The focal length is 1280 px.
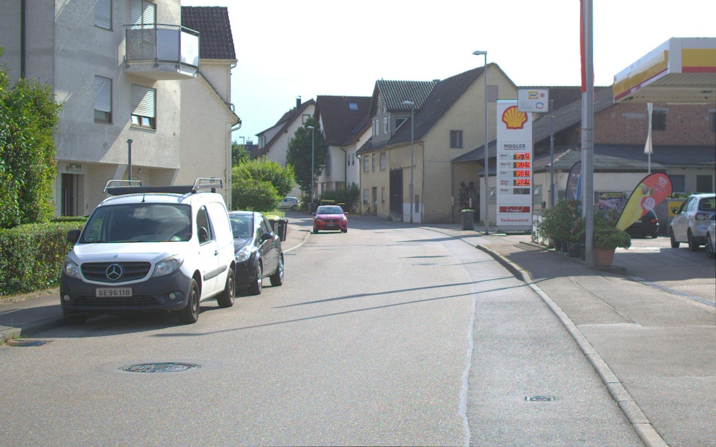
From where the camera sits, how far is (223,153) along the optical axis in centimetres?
5497

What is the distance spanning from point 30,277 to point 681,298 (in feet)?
34.0

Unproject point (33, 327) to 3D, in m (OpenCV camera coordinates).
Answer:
(-3.99, 1.34, 15.79)

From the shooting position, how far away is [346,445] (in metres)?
8.23

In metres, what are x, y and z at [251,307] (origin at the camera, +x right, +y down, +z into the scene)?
(-1.61, 1.37, 19.75)

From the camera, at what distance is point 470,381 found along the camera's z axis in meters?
11.3

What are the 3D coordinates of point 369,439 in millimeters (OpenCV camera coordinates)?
(93, 1446, 8414)

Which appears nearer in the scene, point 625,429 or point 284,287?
point 625,429

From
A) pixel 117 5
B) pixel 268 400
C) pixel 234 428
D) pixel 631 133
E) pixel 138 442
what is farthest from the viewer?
pixel 631 133

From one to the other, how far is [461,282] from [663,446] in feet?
57.6

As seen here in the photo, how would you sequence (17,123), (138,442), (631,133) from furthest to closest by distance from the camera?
(631,133) > (17,123) > (138,442)

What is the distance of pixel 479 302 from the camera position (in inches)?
801

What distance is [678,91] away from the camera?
36075mm

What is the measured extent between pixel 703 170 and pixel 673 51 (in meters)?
38.0

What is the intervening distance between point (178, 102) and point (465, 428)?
35.0 m

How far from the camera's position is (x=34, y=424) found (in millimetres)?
8961

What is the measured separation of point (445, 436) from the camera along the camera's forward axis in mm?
8602

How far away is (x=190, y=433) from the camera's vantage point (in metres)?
8.63

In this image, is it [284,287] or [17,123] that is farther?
[284,287]

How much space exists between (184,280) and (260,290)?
18.8 feet

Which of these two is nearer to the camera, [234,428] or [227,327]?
[234,428]

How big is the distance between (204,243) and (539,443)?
9645 mm

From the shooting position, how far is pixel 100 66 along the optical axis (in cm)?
3731
